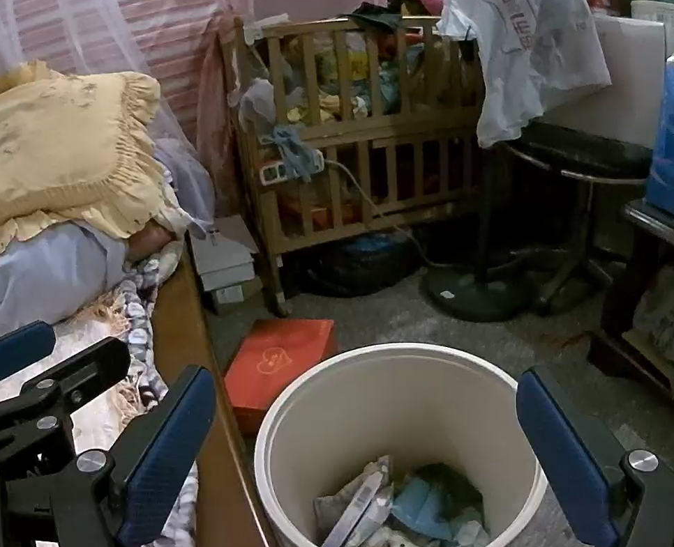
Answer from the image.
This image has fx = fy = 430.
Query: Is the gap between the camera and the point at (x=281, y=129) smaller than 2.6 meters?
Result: Yes
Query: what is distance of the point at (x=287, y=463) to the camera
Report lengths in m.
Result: Depth: 0.409 meters.
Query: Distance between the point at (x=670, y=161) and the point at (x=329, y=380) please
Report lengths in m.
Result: Around 0.793 meters.
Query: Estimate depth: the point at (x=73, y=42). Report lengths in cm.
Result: Close to 68.7 centimeters.
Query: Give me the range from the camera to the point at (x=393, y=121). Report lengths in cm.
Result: It's 116.0 centimeters away.
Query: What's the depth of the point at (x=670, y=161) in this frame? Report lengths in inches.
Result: 26.0 inches.
